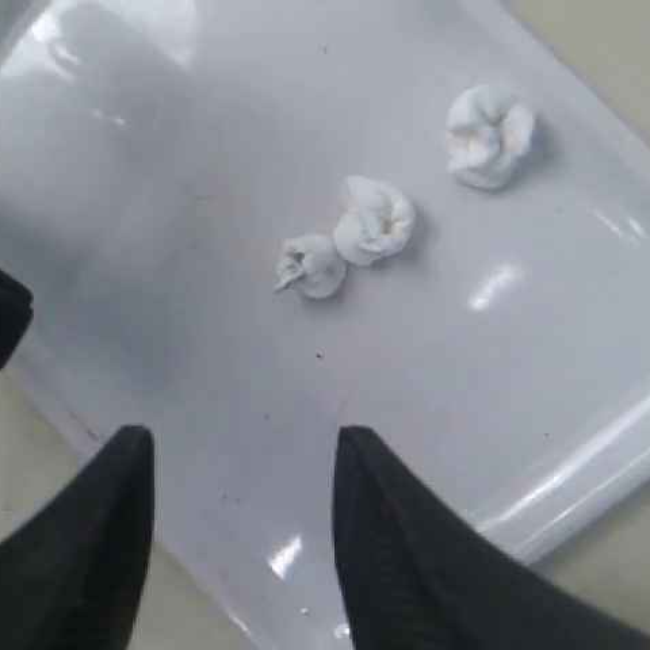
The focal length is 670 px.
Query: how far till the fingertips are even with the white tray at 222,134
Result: Approximately 0.121 meters
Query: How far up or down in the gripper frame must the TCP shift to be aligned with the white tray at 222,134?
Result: Up 0.046 meters
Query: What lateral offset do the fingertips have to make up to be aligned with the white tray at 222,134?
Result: Left 0.007 meters
